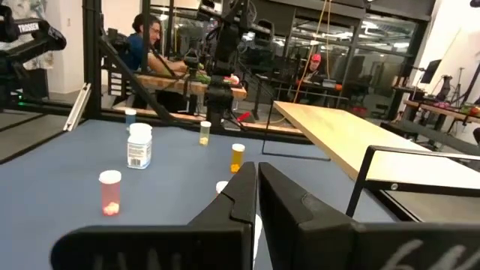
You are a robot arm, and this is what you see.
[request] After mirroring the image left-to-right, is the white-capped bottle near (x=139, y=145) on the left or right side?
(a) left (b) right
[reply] b
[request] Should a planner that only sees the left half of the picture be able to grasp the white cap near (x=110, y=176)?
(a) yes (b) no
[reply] a
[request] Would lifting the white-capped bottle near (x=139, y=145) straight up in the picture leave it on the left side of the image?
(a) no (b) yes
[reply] b
